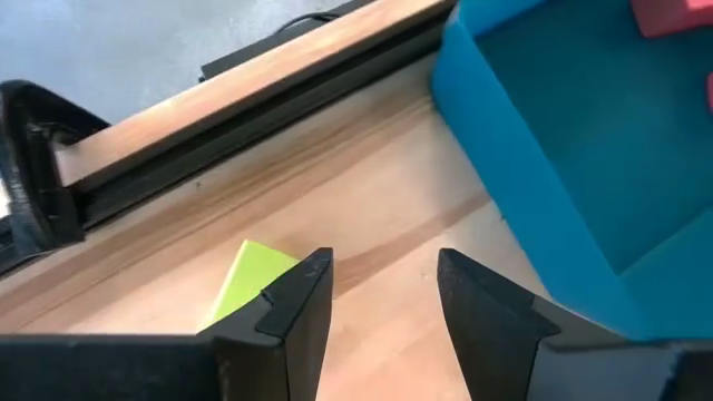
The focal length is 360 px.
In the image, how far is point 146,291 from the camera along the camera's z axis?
0.183m

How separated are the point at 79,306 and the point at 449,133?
0.717 feet

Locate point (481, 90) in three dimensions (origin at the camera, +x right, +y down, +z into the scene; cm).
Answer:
(5.6, -5.1, 16.3)

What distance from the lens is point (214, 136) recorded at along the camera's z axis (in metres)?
0.182

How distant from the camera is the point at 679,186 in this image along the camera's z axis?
234 millimetres

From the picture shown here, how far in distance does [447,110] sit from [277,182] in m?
0.104

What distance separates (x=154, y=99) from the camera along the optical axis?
1.014 meters

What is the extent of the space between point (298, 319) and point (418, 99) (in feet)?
0.579

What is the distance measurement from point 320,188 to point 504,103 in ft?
0.336

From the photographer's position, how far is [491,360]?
0.236 feet

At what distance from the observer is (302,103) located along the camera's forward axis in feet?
0.635

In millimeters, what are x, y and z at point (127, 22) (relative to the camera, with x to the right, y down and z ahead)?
(-665, -520, 1025)

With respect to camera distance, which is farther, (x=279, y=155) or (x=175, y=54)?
(x=175, y=54)

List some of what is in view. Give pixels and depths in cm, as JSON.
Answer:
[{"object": "yellow-green block", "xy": [247, 281], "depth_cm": 17.7}]

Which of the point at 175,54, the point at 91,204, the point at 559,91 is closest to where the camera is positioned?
the point at 91,204

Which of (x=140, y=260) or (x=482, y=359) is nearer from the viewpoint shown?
(x=482, y=359)

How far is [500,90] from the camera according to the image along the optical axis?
150mm

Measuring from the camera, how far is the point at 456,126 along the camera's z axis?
20.6 centimetres
